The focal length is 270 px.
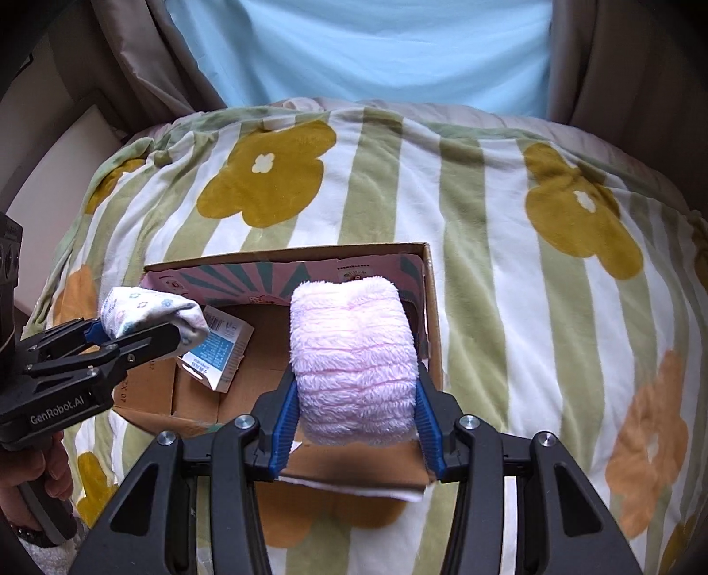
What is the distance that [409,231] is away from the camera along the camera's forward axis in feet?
1.09

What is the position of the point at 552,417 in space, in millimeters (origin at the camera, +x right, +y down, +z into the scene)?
(203, 119, 205)

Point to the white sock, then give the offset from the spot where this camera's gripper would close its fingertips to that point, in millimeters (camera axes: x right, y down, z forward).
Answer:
[146, 312], offset (-121, -30, -6)

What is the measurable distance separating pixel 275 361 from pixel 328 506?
167 mm

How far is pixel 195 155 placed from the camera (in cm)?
47.5

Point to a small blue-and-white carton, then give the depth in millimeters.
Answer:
(217,354), 270 millimeters

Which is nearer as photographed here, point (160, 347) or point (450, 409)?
point (450, 409)

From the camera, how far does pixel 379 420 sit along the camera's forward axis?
0.10 m

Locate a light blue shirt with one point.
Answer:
(376, 49)

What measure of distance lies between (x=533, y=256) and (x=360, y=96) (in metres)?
0.74

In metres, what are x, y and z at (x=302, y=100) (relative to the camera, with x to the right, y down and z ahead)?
(-0.126, -0.481, 0.508)

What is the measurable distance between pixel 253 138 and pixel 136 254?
32.6cm

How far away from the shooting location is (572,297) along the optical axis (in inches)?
10.16

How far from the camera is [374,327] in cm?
10.7

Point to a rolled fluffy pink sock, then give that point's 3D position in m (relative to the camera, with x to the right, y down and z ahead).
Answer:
(354, 358), at (0.000, 0.022, 0.103)

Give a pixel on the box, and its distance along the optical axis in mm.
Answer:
(432, 310), 177 mm

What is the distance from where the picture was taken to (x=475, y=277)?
0.973 feet

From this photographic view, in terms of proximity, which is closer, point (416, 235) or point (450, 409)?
point (450, 409)

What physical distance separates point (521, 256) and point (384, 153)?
0.886 ft

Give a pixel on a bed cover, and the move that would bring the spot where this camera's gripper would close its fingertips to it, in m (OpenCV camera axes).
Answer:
(531,266), offset (0.224, -0.082, 0.161)

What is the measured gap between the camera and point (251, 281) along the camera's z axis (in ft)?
0.85

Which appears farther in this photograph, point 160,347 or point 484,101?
point 484,101

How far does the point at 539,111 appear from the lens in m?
0.52
